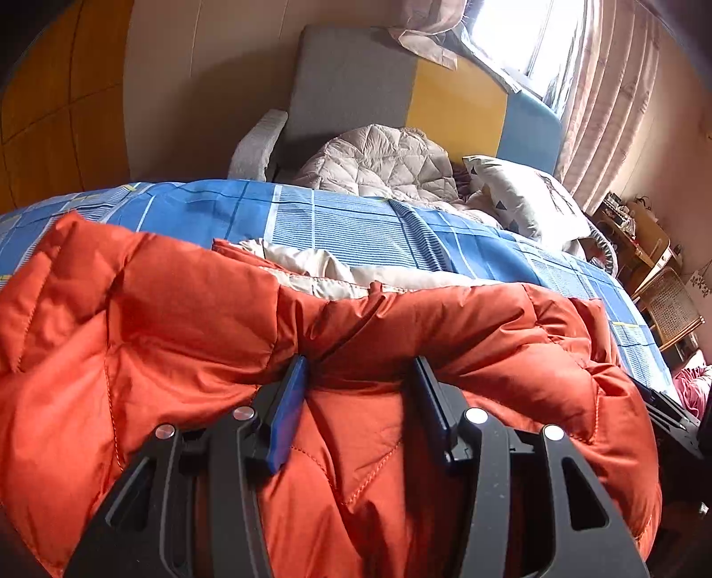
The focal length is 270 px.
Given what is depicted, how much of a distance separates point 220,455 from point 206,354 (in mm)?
58

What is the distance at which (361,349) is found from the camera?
11.0 cm

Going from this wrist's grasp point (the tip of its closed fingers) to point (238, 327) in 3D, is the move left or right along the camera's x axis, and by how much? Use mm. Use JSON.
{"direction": "left", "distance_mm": 48}

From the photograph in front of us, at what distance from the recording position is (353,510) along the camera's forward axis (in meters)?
0.067

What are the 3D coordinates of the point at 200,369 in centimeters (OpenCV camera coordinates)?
(-6.4, 3.0, 9.7)

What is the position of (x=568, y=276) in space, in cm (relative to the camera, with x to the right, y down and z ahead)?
(36.1, -3.5, 36.4)

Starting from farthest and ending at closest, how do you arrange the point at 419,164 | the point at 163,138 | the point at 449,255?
the point at 163,138
the point at 419,164
the point at 449,255

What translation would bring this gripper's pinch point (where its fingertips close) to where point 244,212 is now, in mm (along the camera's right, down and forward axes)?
(-116, -123, 133)

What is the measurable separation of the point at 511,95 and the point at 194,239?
3.819 ft

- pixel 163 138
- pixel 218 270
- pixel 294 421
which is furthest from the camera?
pixel 163 138

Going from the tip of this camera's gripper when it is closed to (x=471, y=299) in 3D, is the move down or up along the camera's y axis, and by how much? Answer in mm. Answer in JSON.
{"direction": "up", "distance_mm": 34}

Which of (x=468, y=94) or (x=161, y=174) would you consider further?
(x=161, y=174)

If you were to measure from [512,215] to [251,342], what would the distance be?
2.352 feet

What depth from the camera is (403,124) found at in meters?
0.778

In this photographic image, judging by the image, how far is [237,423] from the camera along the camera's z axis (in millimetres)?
66

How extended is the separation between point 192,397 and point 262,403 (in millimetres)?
37

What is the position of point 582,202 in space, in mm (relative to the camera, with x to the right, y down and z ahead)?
(1313, -547, 1113)

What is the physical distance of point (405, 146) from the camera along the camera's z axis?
67.8cm

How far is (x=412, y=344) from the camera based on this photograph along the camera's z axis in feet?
0.368

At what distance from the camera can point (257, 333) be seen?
0.108m

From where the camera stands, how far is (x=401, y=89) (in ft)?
2.312

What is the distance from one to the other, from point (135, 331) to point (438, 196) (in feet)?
2.549

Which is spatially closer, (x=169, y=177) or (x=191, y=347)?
(x=191, y=347)

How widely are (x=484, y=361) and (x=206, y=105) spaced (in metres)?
1.399

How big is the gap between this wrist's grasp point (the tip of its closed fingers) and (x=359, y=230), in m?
0.193

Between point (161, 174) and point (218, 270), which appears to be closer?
point (218, 270)

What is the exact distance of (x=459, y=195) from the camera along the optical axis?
2.574 feet
